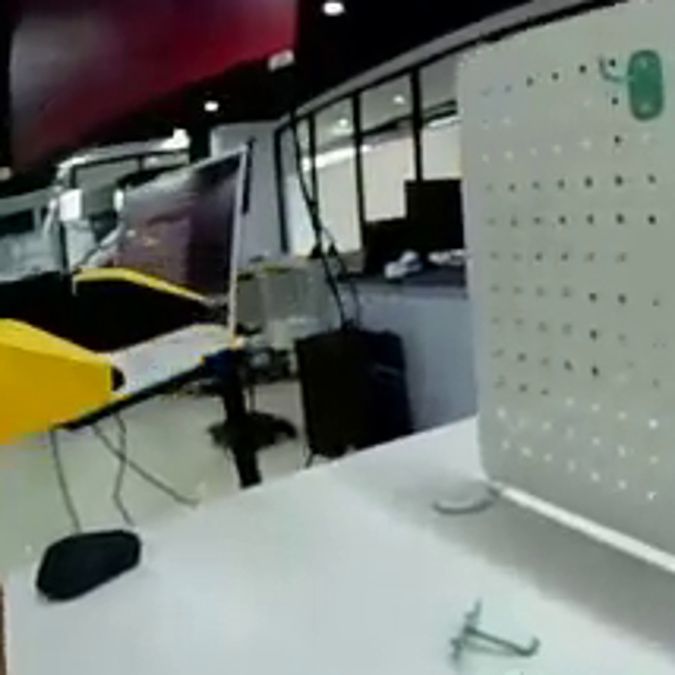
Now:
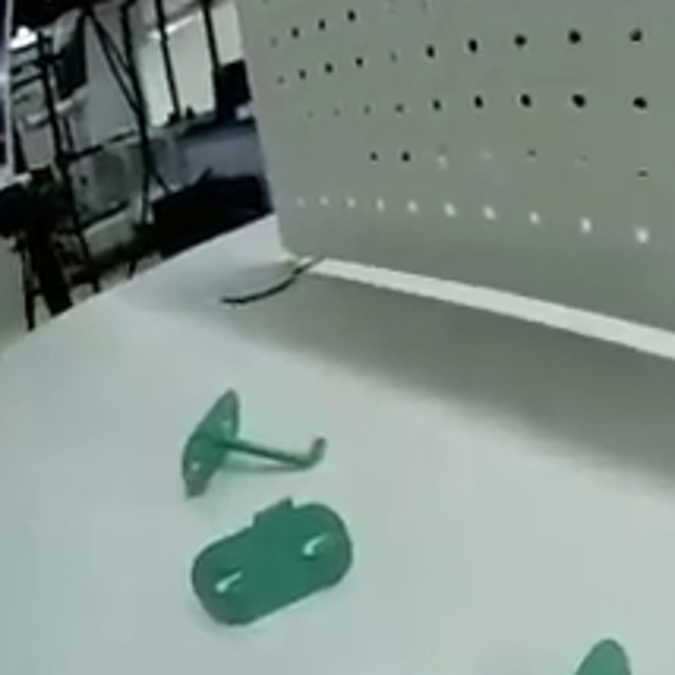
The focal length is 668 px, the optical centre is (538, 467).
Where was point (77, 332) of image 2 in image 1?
[304, 504]
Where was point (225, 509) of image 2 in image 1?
[475, 673]
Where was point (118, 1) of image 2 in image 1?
[273, 125]
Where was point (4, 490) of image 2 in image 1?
[283, 626]
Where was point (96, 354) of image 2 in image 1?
[333, 529]
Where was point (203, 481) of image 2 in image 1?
[457, 654]
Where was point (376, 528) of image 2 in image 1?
out of view
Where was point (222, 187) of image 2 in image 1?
[366, 340]
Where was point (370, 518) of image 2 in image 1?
out of view
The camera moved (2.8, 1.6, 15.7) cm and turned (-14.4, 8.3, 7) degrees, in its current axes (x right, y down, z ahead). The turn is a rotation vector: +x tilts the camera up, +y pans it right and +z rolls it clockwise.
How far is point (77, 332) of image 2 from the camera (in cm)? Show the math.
Match in image 1: (304, 504)
Lens distortion: too large to triangulate
Estimated depth ≈ 38.2 cm
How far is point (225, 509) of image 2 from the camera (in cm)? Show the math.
Match in image 1: (475, 673)
Lens distortion: too large to triangulate
Estimated depth ≈ 20.8 cm
